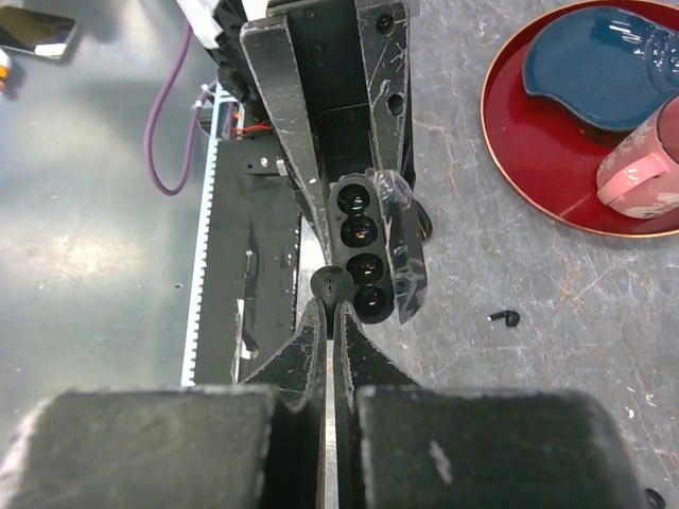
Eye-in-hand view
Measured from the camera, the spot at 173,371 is 48.1 centimetres away.
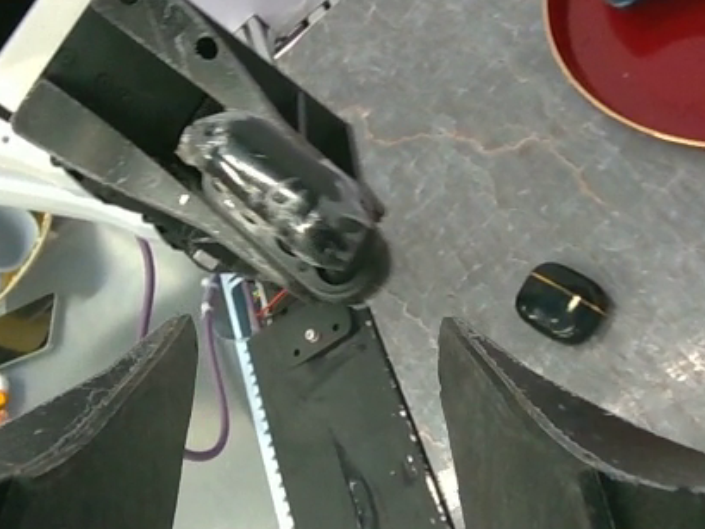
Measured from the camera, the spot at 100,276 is 73.8 centimetres away.
